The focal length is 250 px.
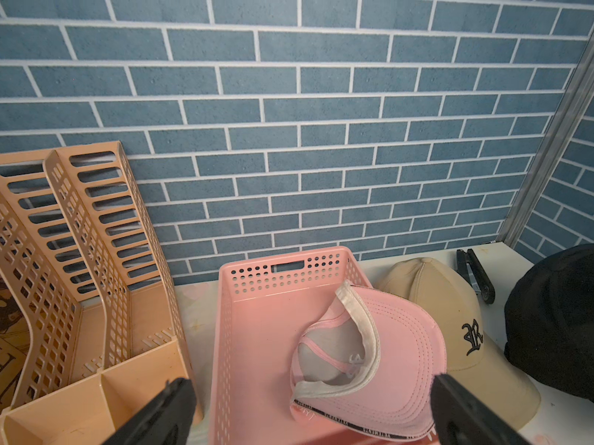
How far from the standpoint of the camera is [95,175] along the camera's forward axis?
1.408 ft

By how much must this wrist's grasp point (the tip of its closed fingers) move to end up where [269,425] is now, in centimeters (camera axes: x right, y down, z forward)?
(-4.1, 19.1, 22.0)

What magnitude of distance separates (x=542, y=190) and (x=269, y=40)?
0.661 meters

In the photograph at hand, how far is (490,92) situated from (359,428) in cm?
57.7

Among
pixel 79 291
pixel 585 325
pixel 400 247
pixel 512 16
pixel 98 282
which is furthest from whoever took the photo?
pixel 400 247

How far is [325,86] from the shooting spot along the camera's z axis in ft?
1.407

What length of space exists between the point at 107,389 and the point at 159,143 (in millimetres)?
332

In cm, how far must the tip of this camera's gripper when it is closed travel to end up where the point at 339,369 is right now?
30.5

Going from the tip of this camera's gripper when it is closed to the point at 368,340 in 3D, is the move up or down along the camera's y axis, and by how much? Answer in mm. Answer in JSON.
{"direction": "down", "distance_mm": 90}

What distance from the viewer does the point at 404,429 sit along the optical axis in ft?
0.755

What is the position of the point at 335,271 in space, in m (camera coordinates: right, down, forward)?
(0.082, 0.098, 0.516)

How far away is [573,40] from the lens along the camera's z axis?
0.447 m

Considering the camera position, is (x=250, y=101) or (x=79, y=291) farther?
(x=79, y=291)

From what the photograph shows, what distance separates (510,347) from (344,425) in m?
0.286

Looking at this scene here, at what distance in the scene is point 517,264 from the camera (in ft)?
1.836

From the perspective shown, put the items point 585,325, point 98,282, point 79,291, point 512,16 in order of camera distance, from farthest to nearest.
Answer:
point 79,291
point 512,16
point 98,282
point 585,325

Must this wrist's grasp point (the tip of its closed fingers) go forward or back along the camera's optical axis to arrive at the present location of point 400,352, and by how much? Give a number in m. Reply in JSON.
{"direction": "forward", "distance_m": 0.198}

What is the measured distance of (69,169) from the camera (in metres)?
0.404

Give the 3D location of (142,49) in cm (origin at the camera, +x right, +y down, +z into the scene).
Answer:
(-21.1, -22.3, 37.5)

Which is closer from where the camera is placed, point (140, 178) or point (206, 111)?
point (206, 111)

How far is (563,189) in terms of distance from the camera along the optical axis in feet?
1.697

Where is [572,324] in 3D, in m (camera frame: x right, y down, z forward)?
(0.308, 0.106, 0.253)

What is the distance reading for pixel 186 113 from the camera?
41.8 centimetres

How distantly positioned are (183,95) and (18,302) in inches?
13.45

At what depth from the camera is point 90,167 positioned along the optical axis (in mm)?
414

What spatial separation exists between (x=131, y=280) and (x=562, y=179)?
3.041ft
